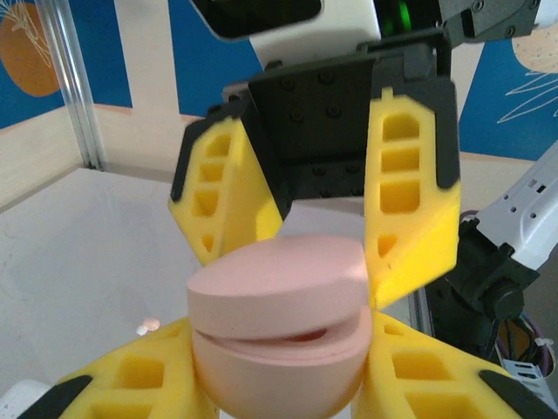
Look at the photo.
Give me the depth of point [80, 155]. Measure in inches. Round it. Tell me briefly.

The depth is 32 in.

Can you tell how far the pink case at [276, 301] is from the camera (inches)? Round it. Tell me briefly.

2 in.

Give me the depth of point [432, 305]. Measure in inches. Round it. Tell me briefly.

It's 18 in away.

Out of point [107, 216] and point [113, 141], which one is the farther away? Tell me briefly.

I think point [113, 141].

Find the distance between the pink case at [276, 301] and point [91, 195]. Measure in inches. Round it. Tell me briefly.

I get 28 in.

i need the depth for point [37, 110]
Measure in inches. Round it. Tell me briefly.

Approximately 27 in.

